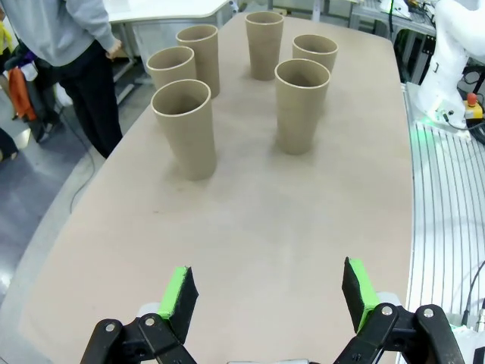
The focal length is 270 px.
Can you estimate how wide the cup at [180, 104] actually is? Report lengths in centimetres. Digits only.

7.2

how far away is the cup at [180, 104] from the ribbed metal platform at [449, 158]
Report lengths in centimetres. Digits only.

77.3

I'd like the distance from the camera to the cup at [180, 104]. Report lengths in centimetres. Digits only.

42.2

